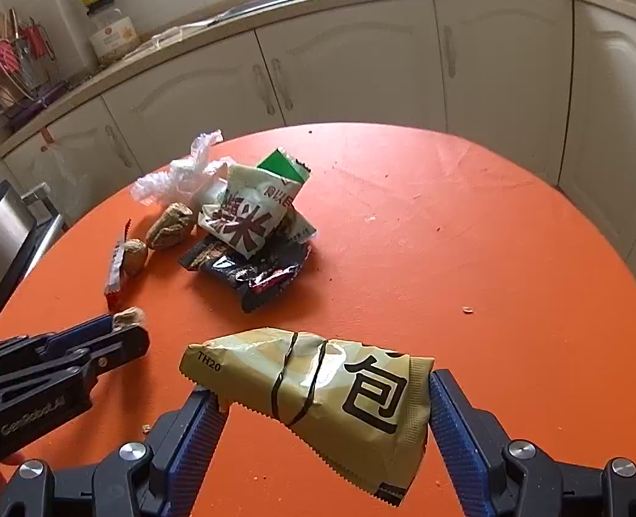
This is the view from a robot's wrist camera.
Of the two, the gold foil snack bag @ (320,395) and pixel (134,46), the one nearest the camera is the gold foil snack bag @ (320,395).
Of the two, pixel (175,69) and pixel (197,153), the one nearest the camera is pixel (197,153).
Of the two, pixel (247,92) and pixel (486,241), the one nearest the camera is pixel (486,241).
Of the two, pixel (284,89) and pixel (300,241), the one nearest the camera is pixel (300,241).
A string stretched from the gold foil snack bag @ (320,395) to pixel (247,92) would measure 90.1 centimetres.
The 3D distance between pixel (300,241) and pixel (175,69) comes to 79.0 centimetres.
